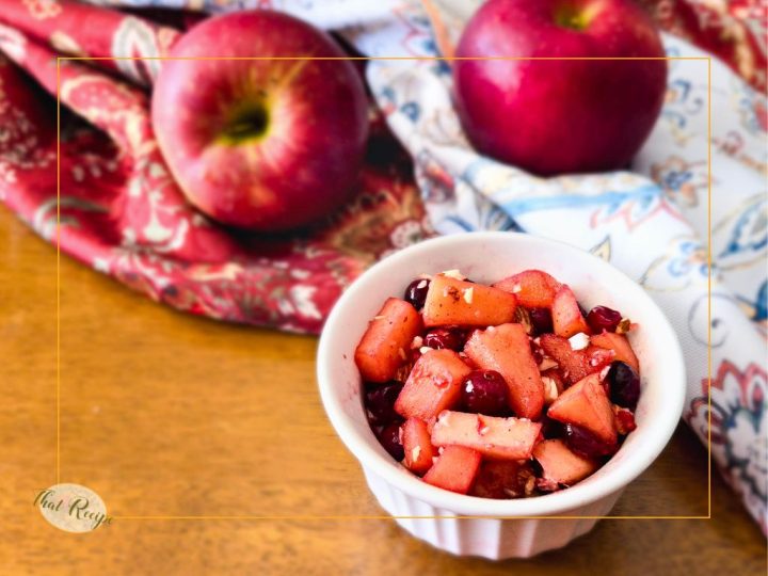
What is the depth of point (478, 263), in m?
0.36
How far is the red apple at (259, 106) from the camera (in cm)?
48.5
